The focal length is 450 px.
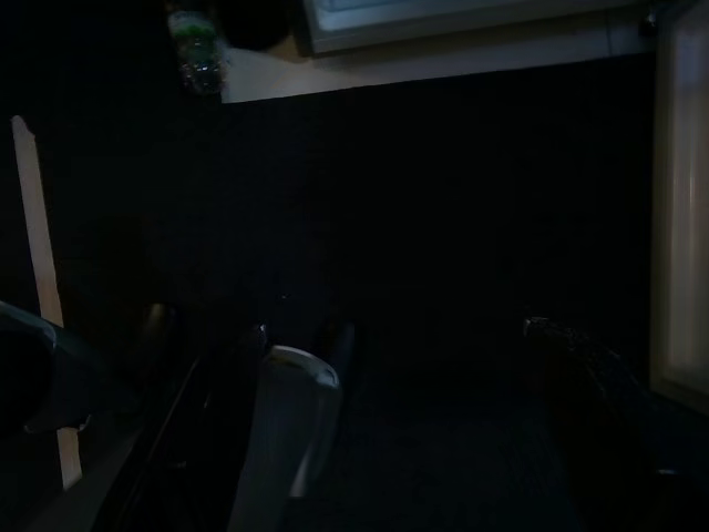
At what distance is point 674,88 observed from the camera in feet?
1.987

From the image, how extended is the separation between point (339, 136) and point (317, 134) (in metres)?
0.033

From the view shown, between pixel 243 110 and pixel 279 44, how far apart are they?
4.29 inches

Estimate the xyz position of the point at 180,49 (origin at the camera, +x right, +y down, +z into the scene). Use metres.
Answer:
(-0.248, -0.298, 0.623)

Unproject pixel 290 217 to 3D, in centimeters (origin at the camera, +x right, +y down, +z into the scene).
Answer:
(-9.5, -6.3, 65.6)

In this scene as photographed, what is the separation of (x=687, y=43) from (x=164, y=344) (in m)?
0.835

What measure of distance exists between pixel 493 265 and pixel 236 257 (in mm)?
376

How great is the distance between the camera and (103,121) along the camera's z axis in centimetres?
66.1

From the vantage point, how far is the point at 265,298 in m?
0.662

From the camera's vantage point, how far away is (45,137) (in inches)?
26.35

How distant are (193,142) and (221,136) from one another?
0.042 m

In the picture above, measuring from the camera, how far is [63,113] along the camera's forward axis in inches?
26.26

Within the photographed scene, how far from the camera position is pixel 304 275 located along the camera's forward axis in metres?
0.656

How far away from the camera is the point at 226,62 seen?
0.646 meters

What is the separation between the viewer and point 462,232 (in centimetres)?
64.3

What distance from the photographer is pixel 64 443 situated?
0.662 meters

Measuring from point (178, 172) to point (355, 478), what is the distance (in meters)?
0.519

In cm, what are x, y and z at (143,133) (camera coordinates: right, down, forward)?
(-31.3, -18.7, 65.2)
